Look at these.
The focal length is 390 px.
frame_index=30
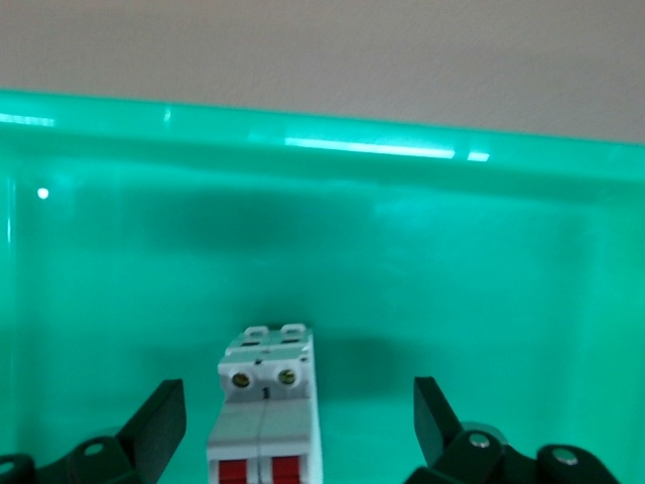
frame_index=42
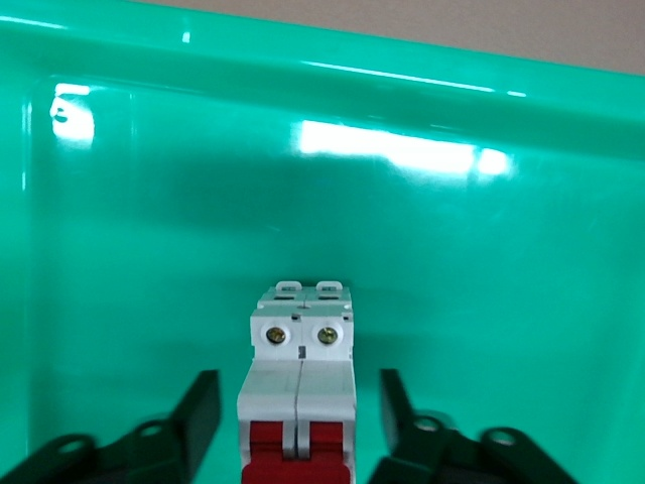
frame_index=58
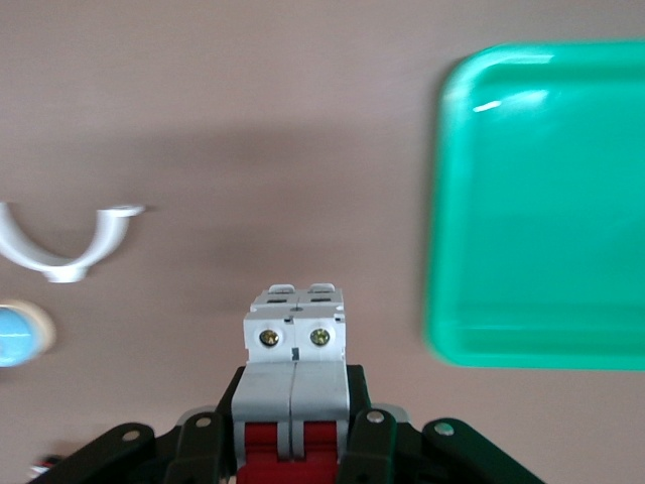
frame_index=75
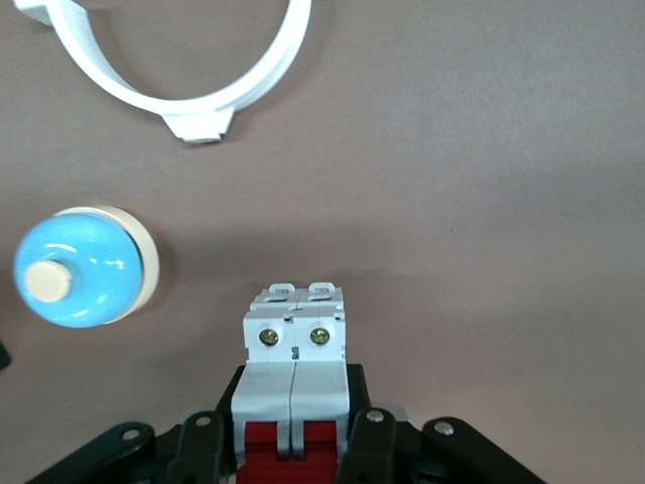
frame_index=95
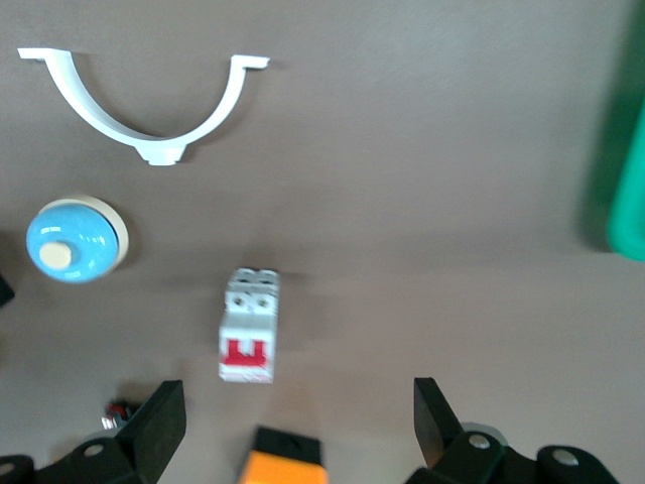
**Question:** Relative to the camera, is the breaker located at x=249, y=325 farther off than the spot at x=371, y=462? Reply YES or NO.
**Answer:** NO

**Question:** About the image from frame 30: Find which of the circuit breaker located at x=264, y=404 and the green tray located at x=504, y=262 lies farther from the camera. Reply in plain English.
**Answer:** The green tray is the more distant one.

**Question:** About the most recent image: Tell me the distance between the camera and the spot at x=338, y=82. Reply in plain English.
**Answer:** 27 centimetres from the camera.

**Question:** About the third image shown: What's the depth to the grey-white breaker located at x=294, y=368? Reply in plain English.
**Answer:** About 13 centimetres.

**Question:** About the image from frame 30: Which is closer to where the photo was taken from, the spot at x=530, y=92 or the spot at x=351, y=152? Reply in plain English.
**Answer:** The spot at x=351, y=152 sits closer.

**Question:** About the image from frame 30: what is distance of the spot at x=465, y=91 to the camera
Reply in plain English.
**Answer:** 18 centimetres from the camera.

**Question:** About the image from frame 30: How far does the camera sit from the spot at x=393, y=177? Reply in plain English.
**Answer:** I'd estimate 18 centimetres.

